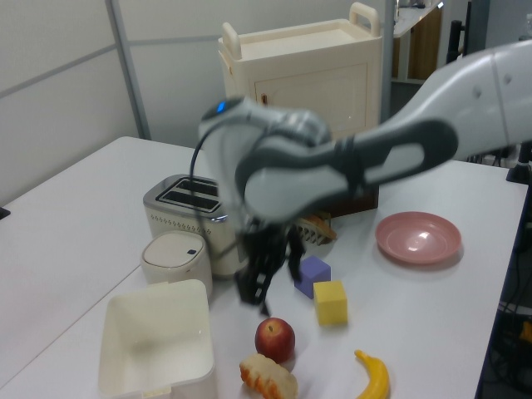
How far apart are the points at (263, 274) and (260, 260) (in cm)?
2.9
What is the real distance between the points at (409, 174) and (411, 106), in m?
0.075
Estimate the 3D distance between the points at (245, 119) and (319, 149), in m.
0.136
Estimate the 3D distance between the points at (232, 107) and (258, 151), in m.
0.099
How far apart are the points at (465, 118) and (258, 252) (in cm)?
36.1
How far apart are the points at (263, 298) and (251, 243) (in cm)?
10.0
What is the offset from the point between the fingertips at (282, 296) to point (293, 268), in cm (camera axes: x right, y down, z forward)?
1.9, -4.6, 1.4
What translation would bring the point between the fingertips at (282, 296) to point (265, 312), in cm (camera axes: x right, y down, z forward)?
-2.8, 1.9, -4.0
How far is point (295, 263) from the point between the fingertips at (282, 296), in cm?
6.1
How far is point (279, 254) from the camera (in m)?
0.813
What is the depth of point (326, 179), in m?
0.579
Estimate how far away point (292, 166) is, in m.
0.581
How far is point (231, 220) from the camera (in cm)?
75.2
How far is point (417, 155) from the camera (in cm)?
55.2
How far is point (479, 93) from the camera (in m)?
0.541
